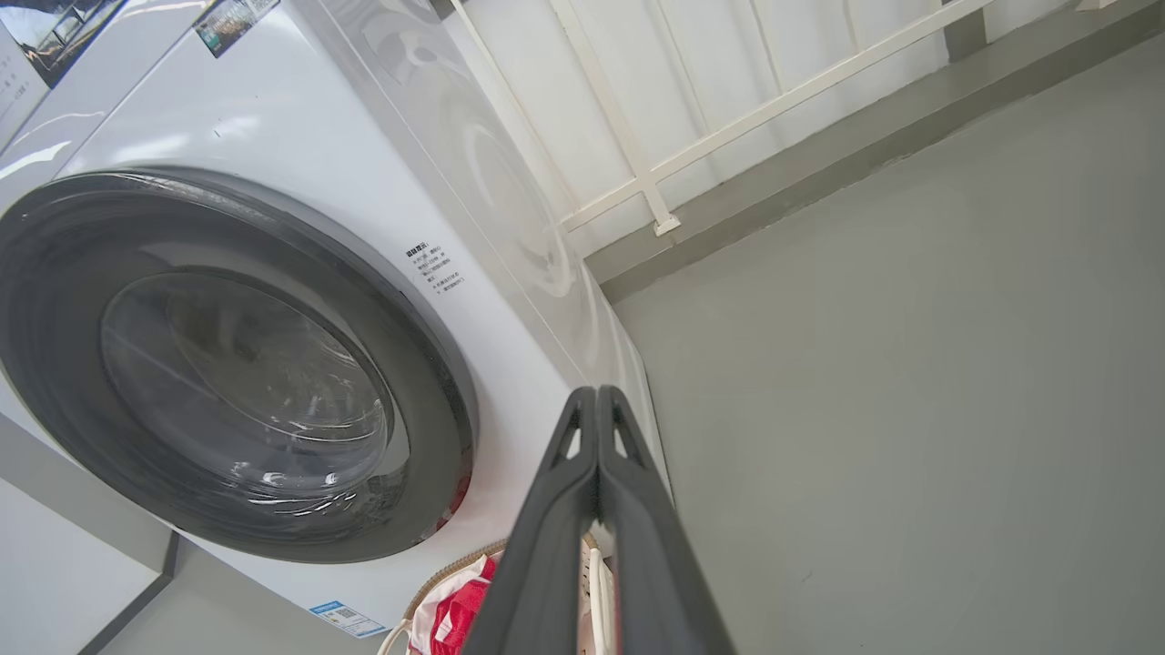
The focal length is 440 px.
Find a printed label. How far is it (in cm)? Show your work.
Position in the image: (430, 260)
Endpoints: (419, 243), (452, 289)
Size in pixels = √((452 - 419)² + (289 - 243)²) = 57 px
Actual size ≈ 4.7 cm
Distance = focal length · actual size / size in pixels = 440 · 4.7 / 57 = 36.3 cm
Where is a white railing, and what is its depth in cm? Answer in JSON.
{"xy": [649, 174], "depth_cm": 120.3}
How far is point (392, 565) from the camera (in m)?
0.636
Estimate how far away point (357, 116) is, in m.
0.328
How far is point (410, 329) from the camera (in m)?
0.390
